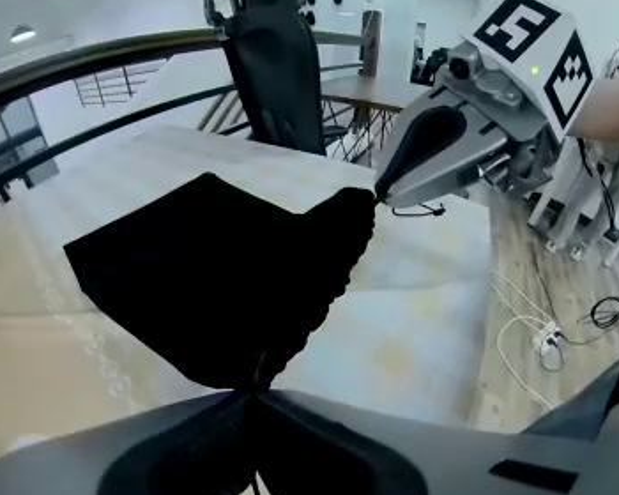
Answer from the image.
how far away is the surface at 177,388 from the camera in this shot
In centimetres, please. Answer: Roughly 16.3 centimetres.
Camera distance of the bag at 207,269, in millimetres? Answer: Roughly 245 millimetres.
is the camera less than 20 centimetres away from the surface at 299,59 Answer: No.
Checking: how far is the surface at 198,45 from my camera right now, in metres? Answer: Roughly 0.748 metres.
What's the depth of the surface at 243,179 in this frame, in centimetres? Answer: Roughly 41.2 centimetres.
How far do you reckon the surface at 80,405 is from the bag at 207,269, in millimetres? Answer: Roughly 164 millimetres.
